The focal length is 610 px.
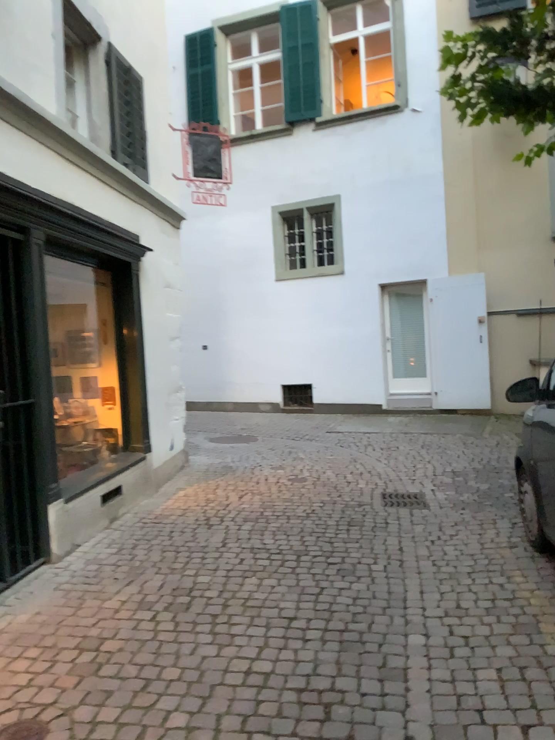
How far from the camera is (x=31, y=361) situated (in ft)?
13.3

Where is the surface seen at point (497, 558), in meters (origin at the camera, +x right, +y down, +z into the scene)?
(1.35, 1.20, 3.75)

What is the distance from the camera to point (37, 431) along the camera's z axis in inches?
162

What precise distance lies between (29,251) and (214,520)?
239cm

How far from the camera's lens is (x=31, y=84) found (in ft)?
13.6

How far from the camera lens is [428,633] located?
2.88 meters

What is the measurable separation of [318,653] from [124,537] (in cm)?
209

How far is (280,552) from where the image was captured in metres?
4.06

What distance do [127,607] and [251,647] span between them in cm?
82

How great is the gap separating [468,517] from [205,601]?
2.23m

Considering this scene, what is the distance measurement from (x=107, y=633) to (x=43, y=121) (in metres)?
3.35

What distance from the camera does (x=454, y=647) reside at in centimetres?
273

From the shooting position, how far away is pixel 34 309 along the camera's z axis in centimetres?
407

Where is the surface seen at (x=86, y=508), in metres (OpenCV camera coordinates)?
(-1.39, 1.08, 4.50)

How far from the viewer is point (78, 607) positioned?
3.27 m

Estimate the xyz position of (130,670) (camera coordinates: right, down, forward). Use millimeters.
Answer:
(-628, 1326, 2631)

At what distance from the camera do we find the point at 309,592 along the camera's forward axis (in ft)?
11.1
